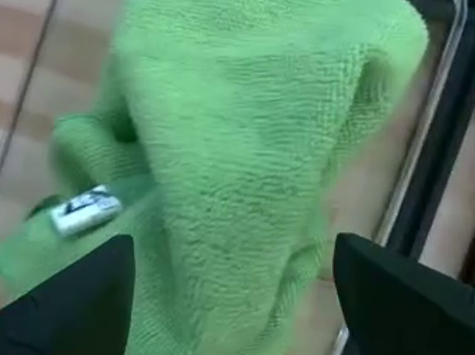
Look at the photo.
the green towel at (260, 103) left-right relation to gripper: Right
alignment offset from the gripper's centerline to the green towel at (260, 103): 0.4in right / 0.9in up
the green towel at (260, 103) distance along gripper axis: 2.4in
